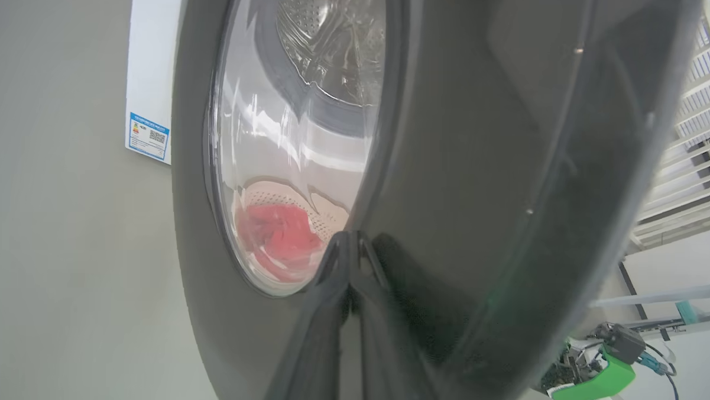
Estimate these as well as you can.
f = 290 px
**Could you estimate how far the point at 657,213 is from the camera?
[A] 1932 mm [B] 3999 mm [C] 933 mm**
A

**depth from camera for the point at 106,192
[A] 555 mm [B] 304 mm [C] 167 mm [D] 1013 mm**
A

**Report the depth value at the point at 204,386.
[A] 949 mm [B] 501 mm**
B

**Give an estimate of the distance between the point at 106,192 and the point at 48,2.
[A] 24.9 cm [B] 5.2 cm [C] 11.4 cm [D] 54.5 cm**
D

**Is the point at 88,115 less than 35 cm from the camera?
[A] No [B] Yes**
A

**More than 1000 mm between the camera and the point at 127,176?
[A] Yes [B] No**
B

